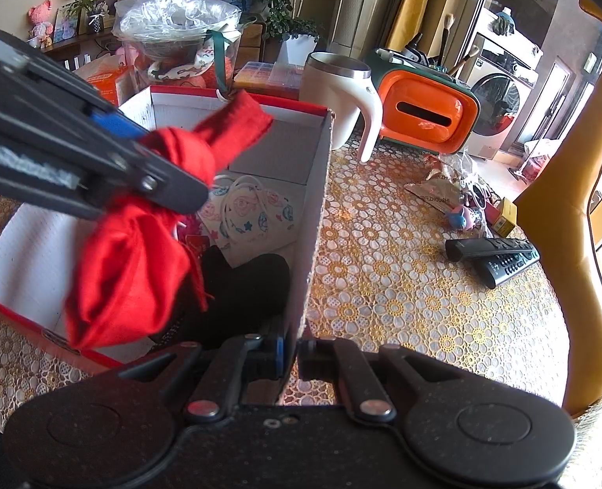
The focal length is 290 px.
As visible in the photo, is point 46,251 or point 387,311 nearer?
point 46,251

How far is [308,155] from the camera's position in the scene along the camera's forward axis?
1.041 feet

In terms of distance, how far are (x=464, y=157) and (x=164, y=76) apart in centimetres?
51.6

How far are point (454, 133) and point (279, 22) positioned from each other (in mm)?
1372

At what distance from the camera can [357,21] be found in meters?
1.234

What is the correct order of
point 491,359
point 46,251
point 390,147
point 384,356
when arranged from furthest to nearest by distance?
point 390,147 → point 491,359 → point 46,251 → point 384,356

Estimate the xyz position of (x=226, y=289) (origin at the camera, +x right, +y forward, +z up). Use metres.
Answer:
(-0.059, 0.225, -0.036)

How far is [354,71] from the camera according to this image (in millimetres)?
318

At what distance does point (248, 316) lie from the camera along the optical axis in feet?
0.711

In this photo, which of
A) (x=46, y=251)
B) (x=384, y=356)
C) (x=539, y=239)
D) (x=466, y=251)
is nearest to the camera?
(x=384, y=356)

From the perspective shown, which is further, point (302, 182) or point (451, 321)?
point (302, 182)

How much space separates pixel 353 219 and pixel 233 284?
6.78 inches

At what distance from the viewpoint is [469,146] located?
5.427 ft

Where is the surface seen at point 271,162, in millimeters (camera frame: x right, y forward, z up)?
(-34, 333, 96)

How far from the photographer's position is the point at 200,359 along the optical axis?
0.080m

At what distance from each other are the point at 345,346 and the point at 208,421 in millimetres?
54

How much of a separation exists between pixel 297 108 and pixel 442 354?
0.937ft

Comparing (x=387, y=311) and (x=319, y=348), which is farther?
(x=387, y=311)

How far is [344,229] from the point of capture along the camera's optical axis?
0.329 metres

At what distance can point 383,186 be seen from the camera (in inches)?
15.42

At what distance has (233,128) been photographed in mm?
156

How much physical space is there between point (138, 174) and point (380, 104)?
13.24 inches

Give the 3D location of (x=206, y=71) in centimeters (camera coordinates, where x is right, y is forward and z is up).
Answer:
(-15.7, 41.2, 29.4)
